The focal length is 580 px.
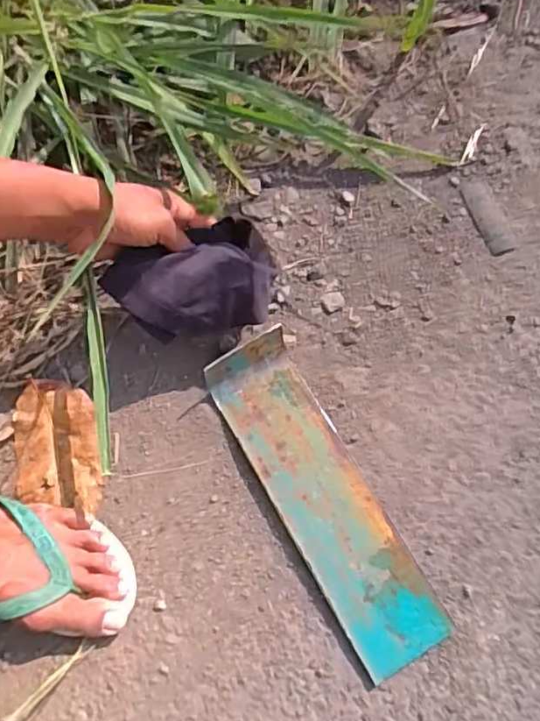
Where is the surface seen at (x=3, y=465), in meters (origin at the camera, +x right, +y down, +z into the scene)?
(-0.260, 0.103, 0.569)

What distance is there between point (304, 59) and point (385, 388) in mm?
406

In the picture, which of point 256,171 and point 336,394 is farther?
point 256,171

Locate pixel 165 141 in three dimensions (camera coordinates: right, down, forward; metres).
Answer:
(-0.120, -0.252, 0.683)

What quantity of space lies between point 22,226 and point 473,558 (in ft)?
1.586

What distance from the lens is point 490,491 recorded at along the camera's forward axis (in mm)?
555

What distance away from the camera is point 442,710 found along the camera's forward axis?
0.492m

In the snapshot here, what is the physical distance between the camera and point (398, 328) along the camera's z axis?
62.6 cm

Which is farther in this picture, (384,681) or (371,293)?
(371,293)

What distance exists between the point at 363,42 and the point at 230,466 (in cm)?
56.1

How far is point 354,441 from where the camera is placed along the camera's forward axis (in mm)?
582

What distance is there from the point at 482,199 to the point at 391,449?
31.6 centimetres

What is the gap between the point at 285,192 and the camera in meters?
0.680

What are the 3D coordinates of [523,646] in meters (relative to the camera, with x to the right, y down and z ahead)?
(0.227, 0.255, 0.506)

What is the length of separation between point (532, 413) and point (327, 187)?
0.342 m

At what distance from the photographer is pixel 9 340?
0.601 metres

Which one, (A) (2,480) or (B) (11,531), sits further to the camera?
(A) (2,480)

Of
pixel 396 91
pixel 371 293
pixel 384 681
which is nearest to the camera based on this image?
pixel 384 681

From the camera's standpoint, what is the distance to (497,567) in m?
0.530

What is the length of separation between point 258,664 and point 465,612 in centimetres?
19.3

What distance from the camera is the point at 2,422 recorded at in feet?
1.893

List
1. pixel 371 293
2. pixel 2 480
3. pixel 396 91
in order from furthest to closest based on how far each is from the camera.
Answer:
pixel 396 91 → pixel 371 293 → pixel 2 480

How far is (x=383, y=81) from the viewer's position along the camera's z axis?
73.5cm
